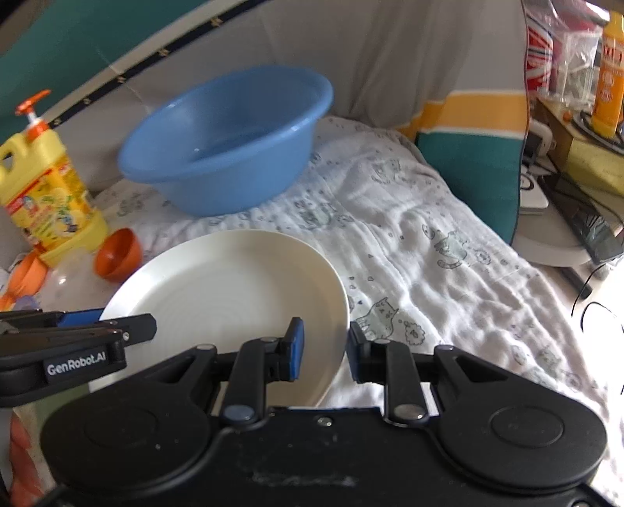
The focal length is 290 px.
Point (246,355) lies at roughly 8.3 centimetres from the camera.
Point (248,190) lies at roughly 28.8 centimetres from the camera.
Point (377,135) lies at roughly 39.1 centimetres from the camera.
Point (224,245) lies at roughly 20.5 centimetres from the camera.
